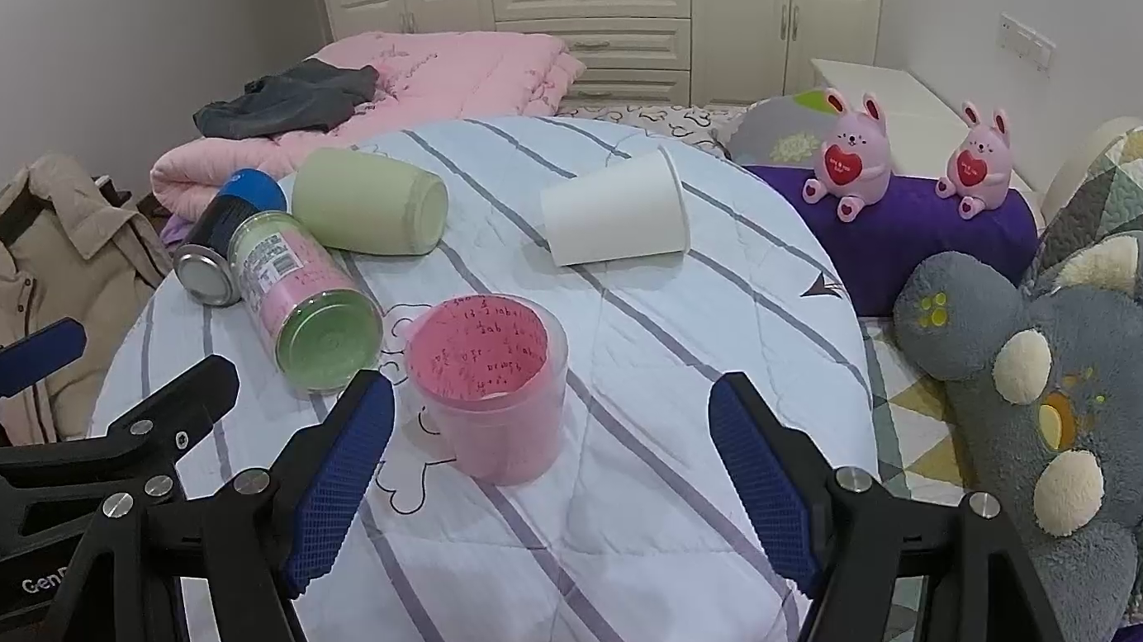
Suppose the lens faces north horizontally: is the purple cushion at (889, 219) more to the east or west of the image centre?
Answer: East.
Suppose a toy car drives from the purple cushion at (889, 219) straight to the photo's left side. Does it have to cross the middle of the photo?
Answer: Yes.
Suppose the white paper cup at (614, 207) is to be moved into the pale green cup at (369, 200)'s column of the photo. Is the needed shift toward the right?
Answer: No.
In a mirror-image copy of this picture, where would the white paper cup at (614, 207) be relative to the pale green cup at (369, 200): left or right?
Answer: Left.
